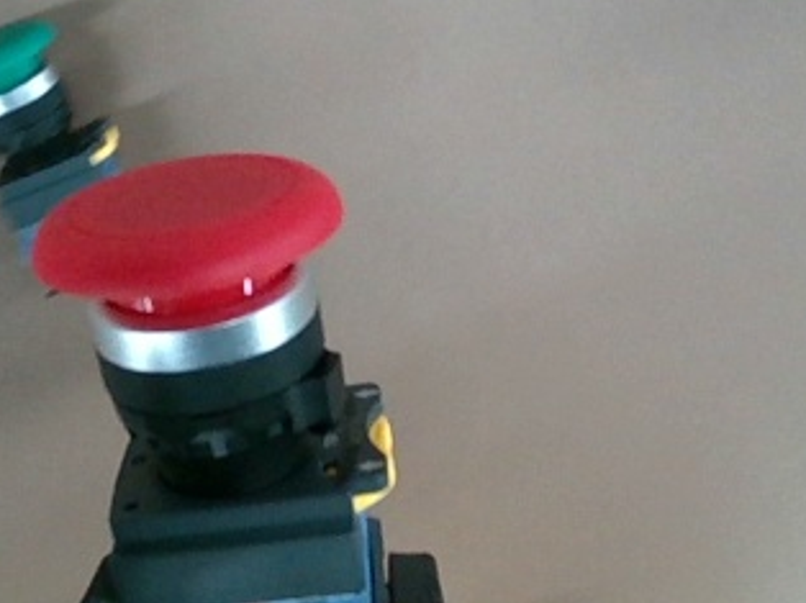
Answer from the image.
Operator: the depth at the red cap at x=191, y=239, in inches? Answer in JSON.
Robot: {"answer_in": 4.6}
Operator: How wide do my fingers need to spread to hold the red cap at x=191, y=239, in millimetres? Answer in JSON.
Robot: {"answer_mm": 39}
